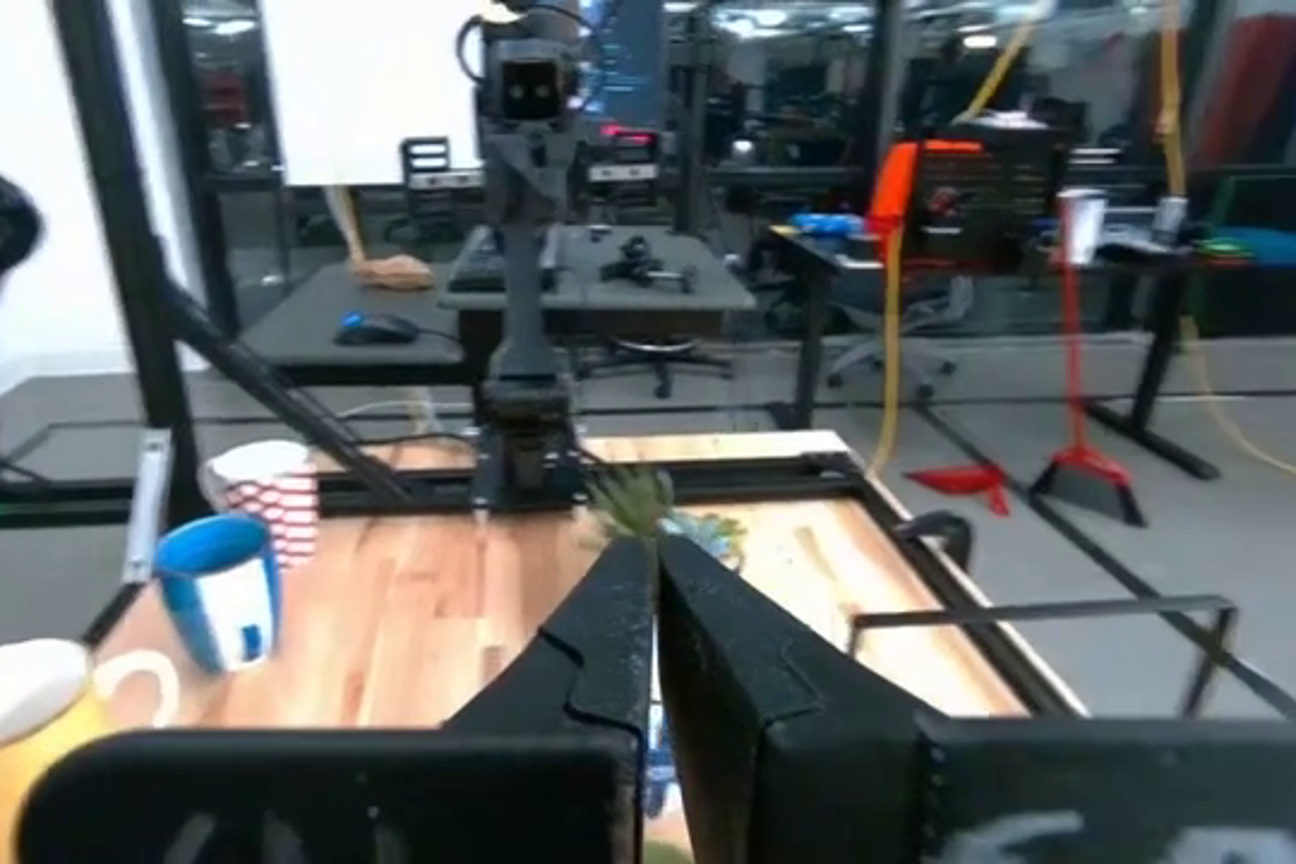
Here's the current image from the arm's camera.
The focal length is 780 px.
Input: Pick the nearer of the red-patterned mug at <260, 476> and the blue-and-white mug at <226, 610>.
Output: the blue-and-white mug
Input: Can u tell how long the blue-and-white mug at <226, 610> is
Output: 117mm
